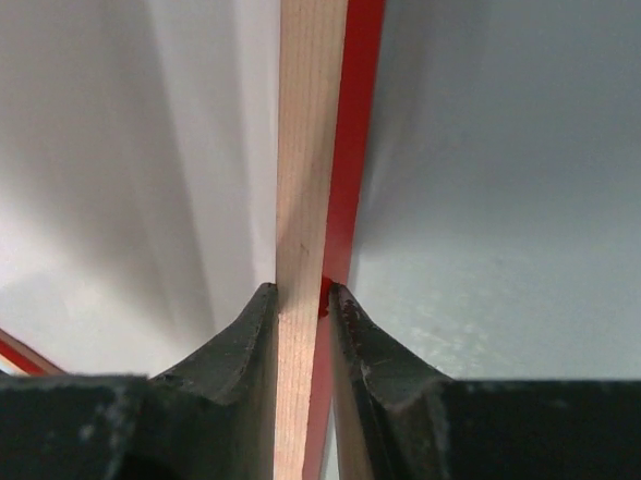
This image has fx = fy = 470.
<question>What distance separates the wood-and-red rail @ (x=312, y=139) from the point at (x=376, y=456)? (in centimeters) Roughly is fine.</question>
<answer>8 cm</answer>
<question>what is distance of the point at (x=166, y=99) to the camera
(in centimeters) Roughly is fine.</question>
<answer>15 cm</answer>
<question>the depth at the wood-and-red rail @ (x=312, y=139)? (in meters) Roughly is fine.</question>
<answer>0.12 m</answer>
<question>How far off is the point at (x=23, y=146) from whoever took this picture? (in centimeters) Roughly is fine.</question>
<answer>22 cm</answer>
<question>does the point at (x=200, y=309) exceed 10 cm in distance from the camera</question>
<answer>yep</answer>
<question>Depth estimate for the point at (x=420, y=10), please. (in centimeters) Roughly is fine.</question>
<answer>10 cm</answer>
